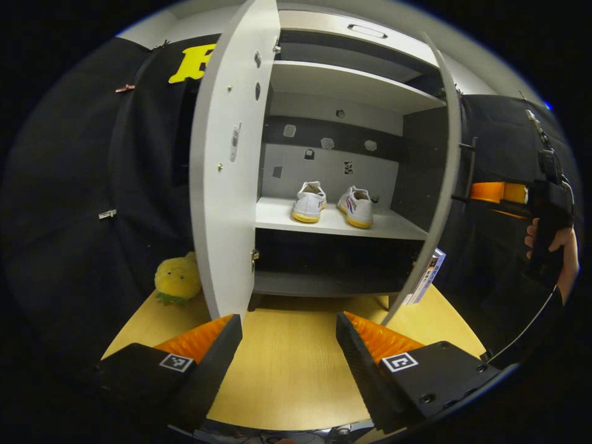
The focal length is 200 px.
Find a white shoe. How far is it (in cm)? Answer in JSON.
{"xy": [311, 196], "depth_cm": 43.6}
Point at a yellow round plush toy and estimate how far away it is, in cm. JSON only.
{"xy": [177, 279], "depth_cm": 49.7}
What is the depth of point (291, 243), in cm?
70.3
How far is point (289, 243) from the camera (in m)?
0.70
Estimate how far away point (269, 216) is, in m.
0.45
